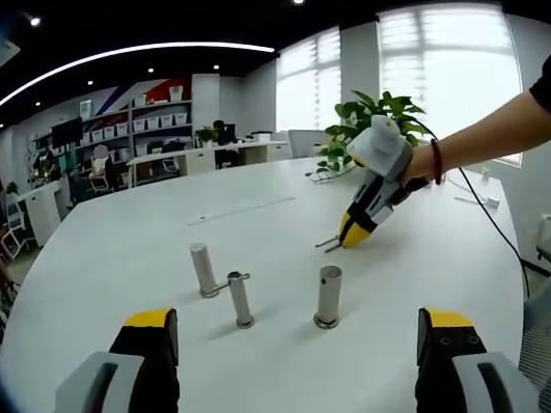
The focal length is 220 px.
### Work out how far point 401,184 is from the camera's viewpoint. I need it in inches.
10.6in

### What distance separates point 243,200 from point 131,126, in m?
4.908m

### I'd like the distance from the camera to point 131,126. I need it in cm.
388.7cm

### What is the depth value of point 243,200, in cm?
58.1cm

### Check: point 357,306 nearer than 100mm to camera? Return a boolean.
false

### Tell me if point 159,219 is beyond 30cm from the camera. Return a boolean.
true

